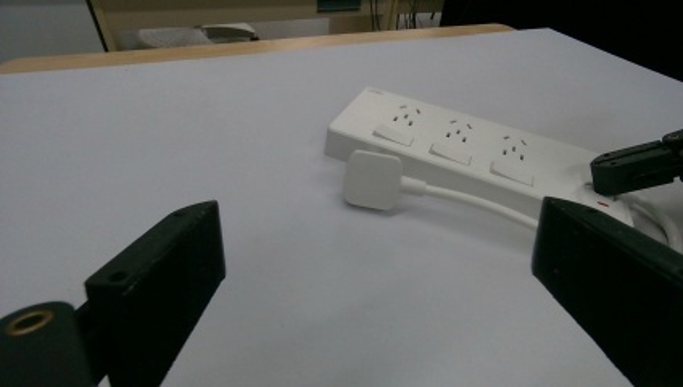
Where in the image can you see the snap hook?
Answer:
This photo doesn't show any snap hook.
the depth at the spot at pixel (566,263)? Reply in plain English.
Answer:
I'd estimate 8.4 centimetres.
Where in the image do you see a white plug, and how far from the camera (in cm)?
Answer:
(371,179), 22.8 centimetres
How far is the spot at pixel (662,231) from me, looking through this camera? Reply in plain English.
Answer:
Around 24.9 centimetres.
